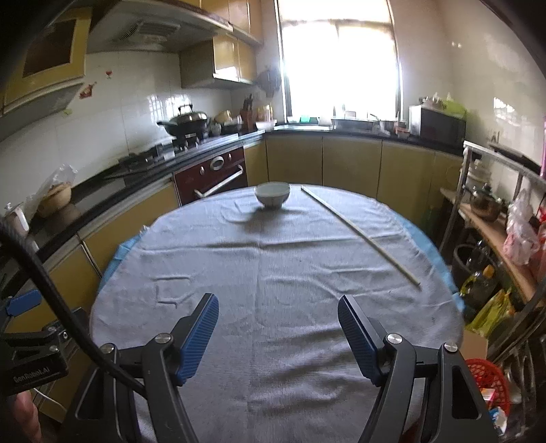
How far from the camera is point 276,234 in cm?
53.4

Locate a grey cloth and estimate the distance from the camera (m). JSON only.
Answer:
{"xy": [273, 290], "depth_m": 0.380}

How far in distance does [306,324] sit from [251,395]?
14.2 centimetres

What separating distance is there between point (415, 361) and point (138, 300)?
1.536 ft

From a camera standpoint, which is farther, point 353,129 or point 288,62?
point 288,62

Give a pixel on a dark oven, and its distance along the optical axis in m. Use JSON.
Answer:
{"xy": [212, 177], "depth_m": 0.934}

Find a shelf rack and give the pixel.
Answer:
[493,228]

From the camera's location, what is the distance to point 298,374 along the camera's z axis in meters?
0.243

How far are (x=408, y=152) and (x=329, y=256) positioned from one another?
1.261m

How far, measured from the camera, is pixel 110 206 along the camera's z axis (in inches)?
18.50

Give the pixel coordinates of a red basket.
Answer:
[488,378]

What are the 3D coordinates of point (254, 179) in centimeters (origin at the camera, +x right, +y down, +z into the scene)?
(-14.6, -41.5, 139.1)

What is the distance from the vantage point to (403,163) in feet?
3.975

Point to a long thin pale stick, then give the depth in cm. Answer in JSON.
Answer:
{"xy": [358, 232], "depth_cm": 51.3}

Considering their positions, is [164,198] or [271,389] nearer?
[271,389]

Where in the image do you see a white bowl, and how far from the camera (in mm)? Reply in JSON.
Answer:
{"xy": [272, 195], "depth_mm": 611}

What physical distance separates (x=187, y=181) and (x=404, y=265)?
80.5cm

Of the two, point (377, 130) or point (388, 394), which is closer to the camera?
point (388, 394)

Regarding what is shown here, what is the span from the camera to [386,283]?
0.365 m

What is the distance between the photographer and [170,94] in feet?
3.617

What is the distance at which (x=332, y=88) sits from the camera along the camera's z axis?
157.4 cm

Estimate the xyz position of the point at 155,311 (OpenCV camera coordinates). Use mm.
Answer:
(-233, 137, 342)

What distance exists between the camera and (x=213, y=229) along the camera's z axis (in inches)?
22.80
